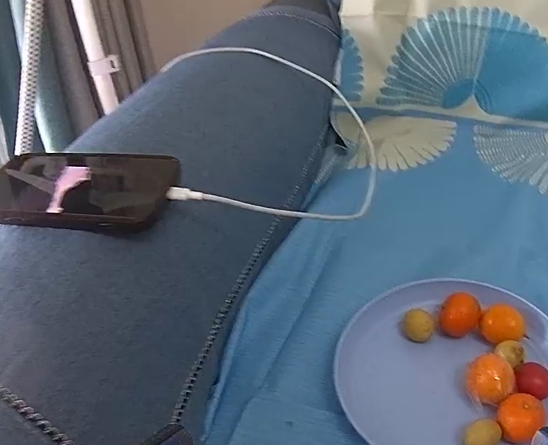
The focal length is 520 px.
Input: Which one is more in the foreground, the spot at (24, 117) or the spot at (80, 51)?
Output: spot at (24, 117)
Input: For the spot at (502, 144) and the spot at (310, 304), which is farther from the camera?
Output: spot at (502, 144)
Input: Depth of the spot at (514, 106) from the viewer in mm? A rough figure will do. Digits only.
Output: 624
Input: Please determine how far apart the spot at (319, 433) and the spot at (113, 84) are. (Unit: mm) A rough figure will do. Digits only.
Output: 665
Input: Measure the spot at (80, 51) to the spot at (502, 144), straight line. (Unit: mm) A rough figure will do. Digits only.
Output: 691
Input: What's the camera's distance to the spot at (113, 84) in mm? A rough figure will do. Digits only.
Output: 806
